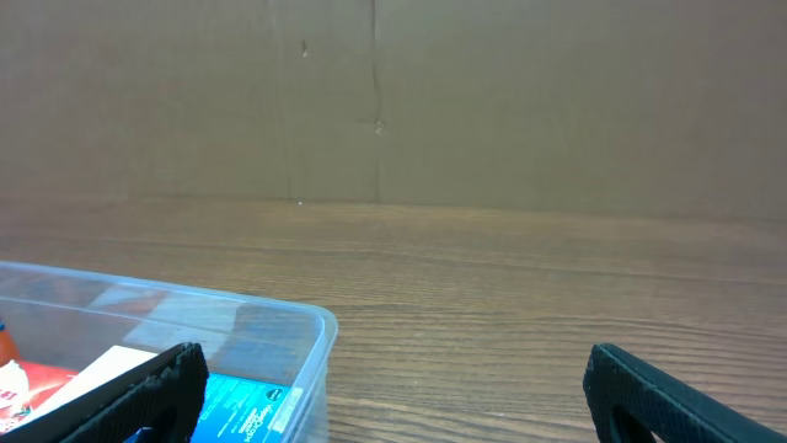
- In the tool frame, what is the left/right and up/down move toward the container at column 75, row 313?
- 246mm to the left, then 123mm down.
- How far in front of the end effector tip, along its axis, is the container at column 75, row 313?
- 176mm.
